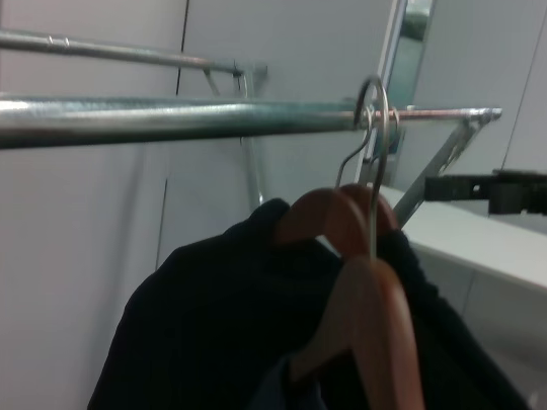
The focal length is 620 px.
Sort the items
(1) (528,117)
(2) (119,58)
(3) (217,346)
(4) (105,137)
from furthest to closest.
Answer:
(1) (528,117), (2) (119,58), (3) (217,346), (4) (105,137)

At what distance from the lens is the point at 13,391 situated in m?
1.061

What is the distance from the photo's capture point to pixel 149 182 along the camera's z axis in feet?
3.948

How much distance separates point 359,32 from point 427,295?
0.576 m

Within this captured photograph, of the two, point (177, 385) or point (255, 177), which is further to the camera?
point (255, 177)

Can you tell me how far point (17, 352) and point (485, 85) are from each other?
1897mm

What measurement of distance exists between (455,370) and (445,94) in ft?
6.818

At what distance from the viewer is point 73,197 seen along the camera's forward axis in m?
1.056

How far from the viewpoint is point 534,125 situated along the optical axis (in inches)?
88.35

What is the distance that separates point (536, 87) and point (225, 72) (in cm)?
154.6

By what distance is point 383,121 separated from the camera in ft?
1.828

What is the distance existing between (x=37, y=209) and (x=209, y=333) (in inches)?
21.15

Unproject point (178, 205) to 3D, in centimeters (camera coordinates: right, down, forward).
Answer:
(-18.9, 0.0, 123.5)

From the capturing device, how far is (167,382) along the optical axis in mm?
596

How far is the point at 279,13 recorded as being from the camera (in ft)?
3.485

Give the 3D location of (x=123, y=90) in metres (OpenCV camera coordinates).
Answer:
(-0.263, -0.200, 1.088)

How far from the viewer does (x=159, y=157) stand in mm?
1207

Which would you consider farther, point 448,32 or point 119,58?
point 448,32

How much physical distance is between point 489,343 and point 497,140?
0.785 m

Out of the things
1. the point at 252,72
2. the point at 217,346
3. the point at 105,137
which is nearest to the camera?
the point at 105,137

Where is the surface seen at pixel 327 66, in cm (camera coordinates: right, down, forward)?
(8.9, -22.8, 102.3)

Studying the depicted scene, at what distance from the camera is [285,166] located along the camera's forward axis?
3.553ft

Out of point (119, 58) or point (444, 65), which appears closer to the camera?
point (119, 58)
